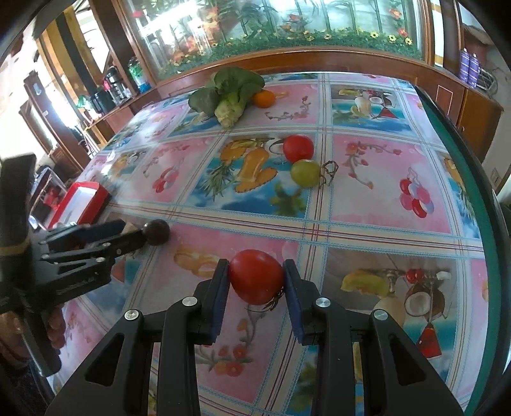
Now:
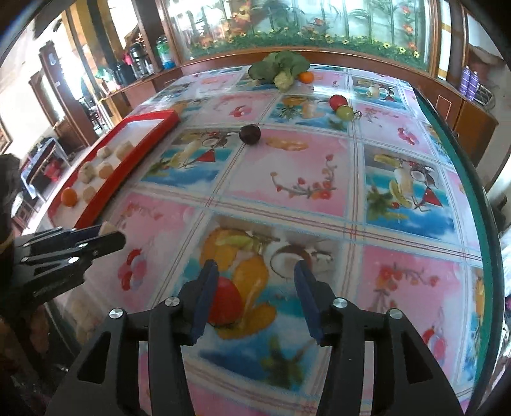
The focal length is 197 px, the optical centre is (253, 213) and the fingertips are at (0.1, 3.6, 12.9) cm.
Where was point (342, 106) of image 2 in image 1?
[300, 162]
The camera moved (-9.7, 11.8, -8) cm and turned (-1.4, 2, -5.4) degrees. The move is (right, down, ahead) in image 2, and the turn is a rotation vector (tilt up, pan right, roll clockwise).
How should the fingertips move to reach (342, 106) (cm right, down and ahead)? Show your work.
Same point in image 1: (300, 162)
Lens distortion: too large to triangulate
Depth ~ 24.5 cm
Right of the camera ~ 13.5 cm
Down from the camera ~ -16.2 cm
From the fingertips = (right, down, depth) - fingertips = (13.5, -16.2, 24.5) - (0.1, 3.6, 12.9) = (13.4, -19.8, 11.6) cm
Would the fingertips close on that exact spot? no
